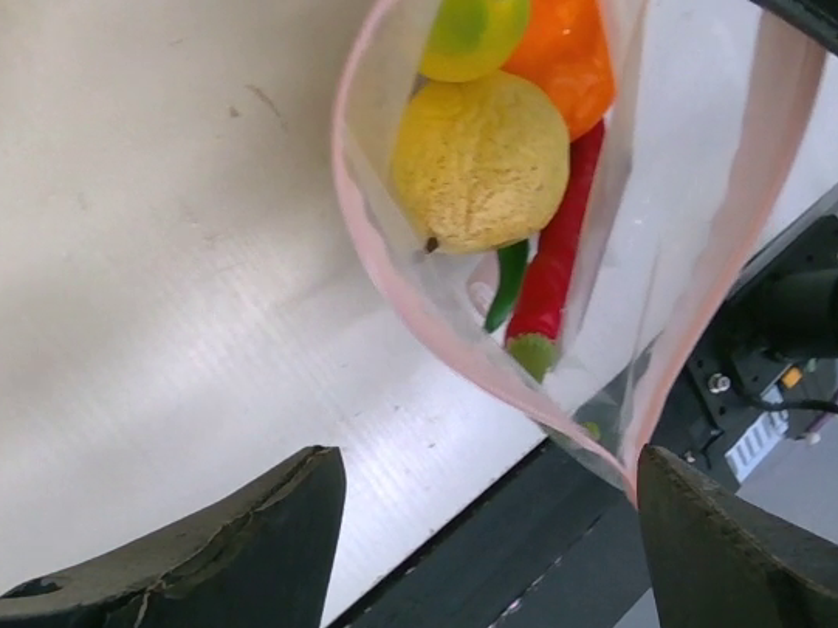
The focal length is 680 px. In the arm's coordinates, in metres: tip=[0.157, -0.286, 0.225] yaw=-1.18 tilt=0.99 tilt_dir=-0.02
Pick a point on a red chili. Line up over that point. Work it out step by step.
Red chili: pixel (538, 310)
Going straight down, the gripper lands at: (269, 426)
Gap right in the image: about 0.059 m
Gap up in the image: about 0.045 m
Image right, in the arm's axes = (cos(yaw), sin(yaw)) = (cos(-1.18), sin(-1.18)) = (0.381, -0.925)
Image up, in the arm's axes = (-sin(yaw), cos(yaw)) = (0.925, 0.381)
Move = gap right * image right + gap up * image up = 0.059 * (0.381, -0.925) + 0.045 * (0.925, 0.381) = (0.064, -0.037) m
Goal = tip + move = (0.157, -0.286) + (0.064, -0.037) = (0.221, -0.323) m
Length of the move = sqrt(0.064^2 + (-0.037)^2) = 0.074 m
Lined up before the move (within 0.02 m)? 0.074 >= 0.02, so no
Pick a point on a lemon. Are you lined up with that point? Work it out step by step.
Lemon: pixel (479, 162)
Going straight down, the gripper lands at: (269, 426)
Gap right in the image: about 0.034 m
Gap up in the image: about 0.093 m
Image right, in the arm's axes = (cos(yaw), sin(yaw)) = (cos(-1.18), sin(-1.18)) = (0.381, -0.925)
Image up, in the arm's axes = (-sin(yaw), cos(yaw)) = (0.925, 0.381)
Move = gap right * image right + gap up * image up = 0.034 * (0.381, -0.925) + 0.093 * (0.925, 0.381) = (0.099, 0.004) m
Goal = tip + move = (0.157, -0.286) + (0.099, 0.004) = (0.256, -0.282) m
Length of the move = sqrt(0.099^2 + 0.004^2) = 0.099 m
Lined up (within 0.02 m)? 0.099 >= 0.02, so no
